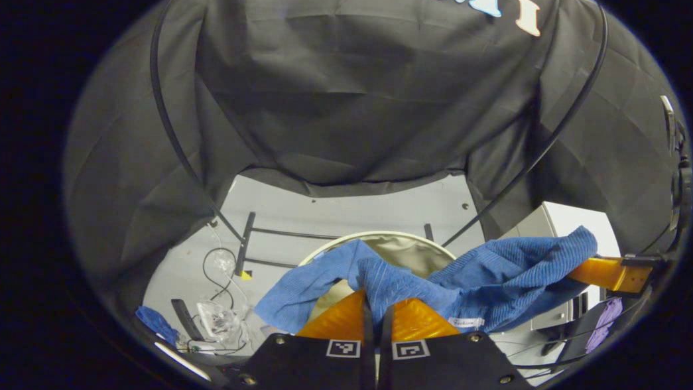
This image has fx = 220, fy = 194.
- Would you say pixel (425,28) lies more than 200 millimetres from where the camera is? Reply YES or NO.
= YES
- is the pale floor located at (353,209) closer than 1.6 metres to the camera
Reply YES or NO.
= YES
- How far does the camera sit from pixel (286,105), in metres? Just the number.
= 0.779
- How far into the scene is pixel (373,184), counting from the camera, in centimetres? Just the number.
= 118.8
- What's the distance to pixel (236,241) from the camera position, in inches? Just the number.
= 40.1
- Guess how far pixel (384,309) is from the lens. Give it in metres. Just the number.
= 0.109
